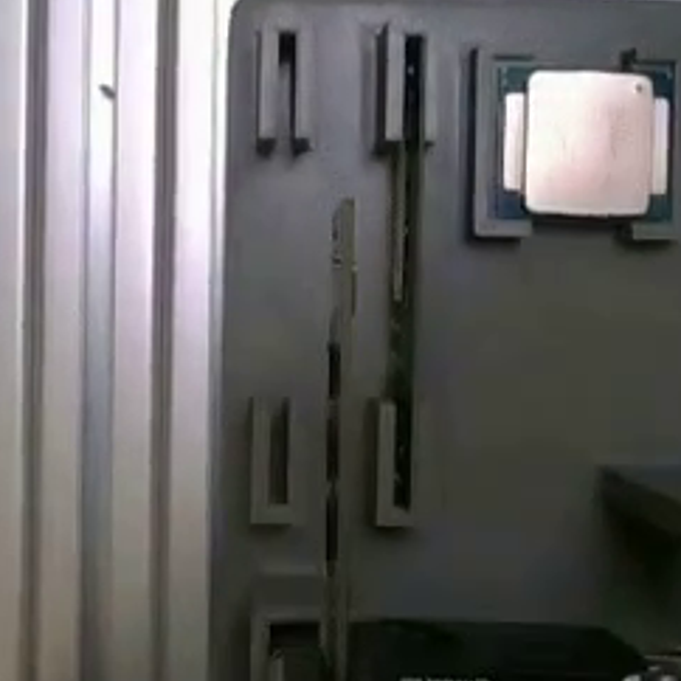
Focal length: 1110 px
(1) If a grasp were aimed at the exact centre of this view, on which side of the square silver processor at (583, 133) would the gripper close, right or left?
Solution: left
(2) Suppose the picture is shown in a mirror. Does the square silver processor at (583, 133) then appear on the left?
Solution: yes
